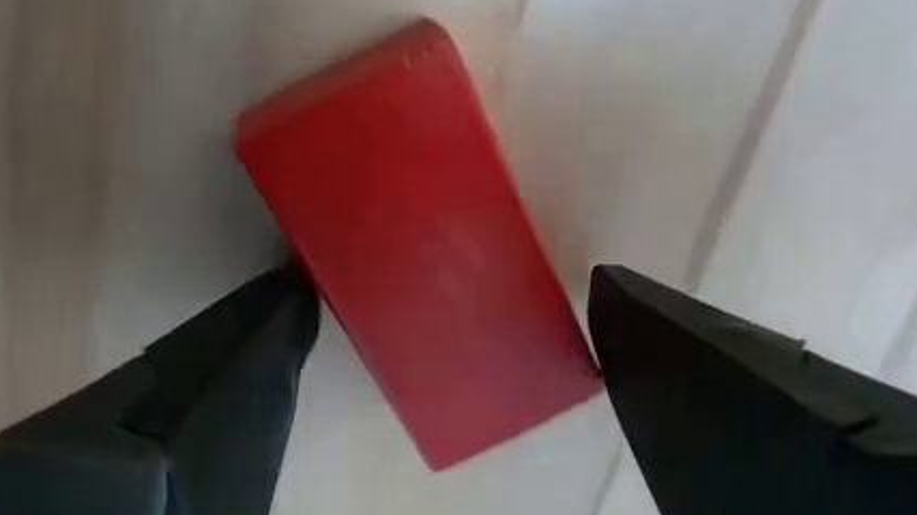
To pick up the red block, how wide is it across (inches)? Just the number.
1.1
